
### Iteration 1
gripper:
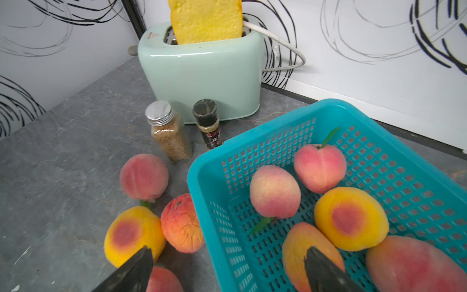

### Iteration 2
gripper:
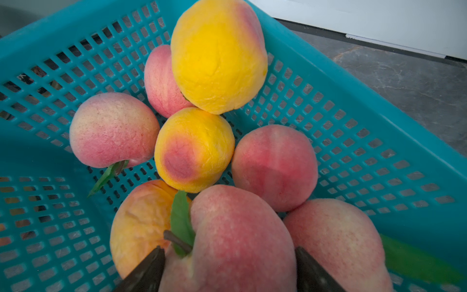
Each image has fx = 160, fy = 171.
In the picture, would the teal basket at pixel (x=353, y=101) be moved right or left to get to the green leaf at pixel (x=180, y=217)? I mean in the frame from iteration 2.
Left

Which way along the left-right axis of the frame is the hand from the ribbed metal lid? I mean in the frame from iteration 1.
Right

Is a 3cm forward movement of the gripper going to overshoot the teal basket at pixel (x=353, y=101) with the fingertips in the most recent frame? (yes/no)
No

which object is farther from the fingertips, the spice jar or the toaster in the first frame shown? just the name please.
The toaster

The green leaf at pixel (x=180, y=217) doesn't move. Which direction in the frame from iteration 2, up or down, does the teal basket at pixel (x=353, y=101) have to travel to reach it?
Down

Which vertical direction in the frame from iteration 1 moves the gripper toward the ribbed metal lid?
Up

